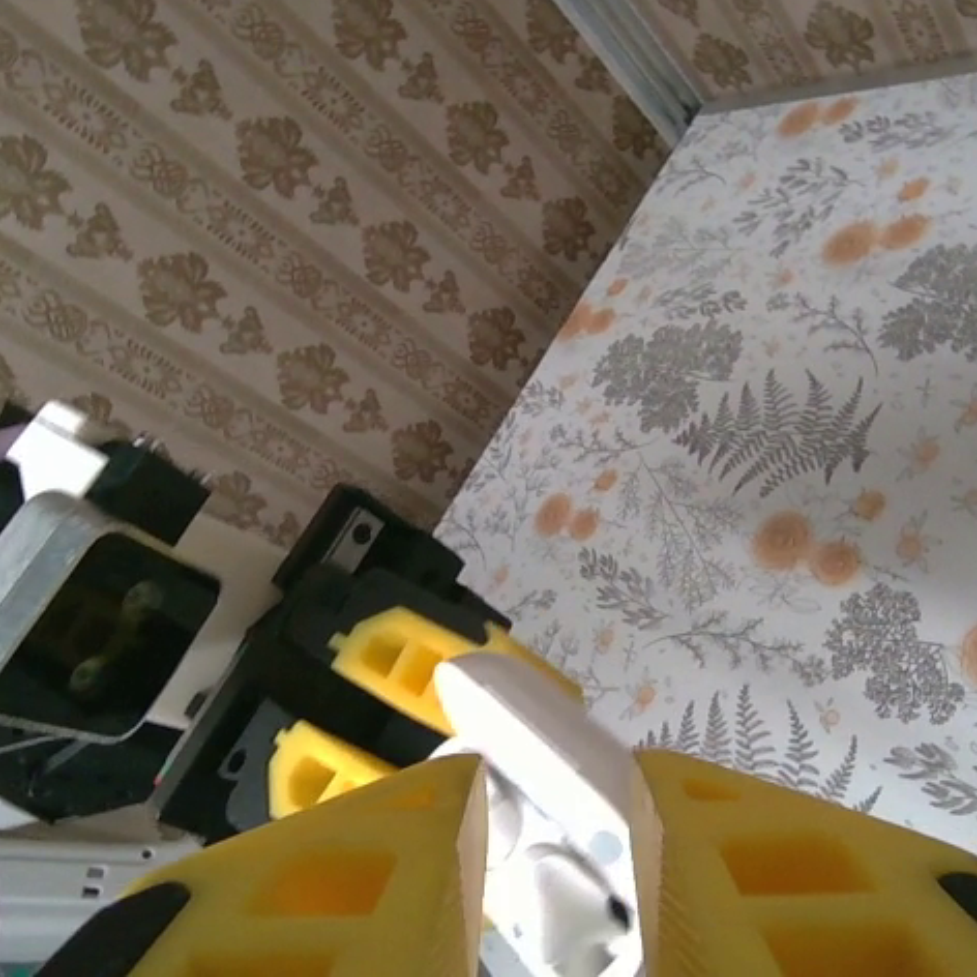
Query: How far across, left or right, is the case lid located at x=543, y=737 from the jaws? Use a full sentence.
Result: The side offset from the fingertips to the case lid located at x=543, y=737 works out to 0.2 cm to the left.
Query: Project the fingertip-to-case lid located at x=543, y=737 vector onto the approach axis: how long is it? Use a full sentence.
Result: The approach-axis offset between the TCP and the case lid located at x=543, y=737 is 3.2 cm.
